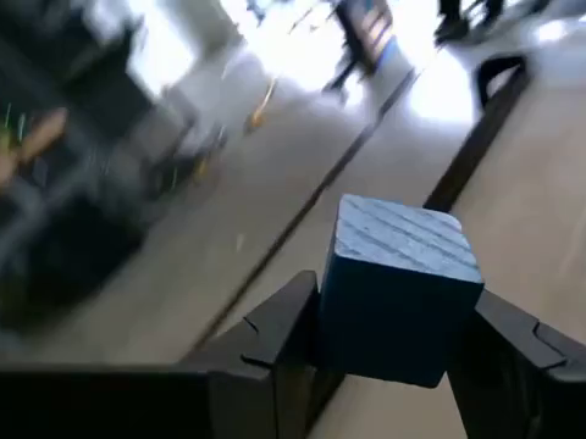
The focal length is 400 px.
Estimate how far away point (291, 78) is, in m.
3.386
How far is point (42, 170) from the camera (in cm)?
222.9
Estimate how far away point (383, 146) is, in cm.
208.5
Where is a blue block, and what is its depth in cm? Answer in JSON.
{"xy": [402, 285], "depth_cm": 7.7}
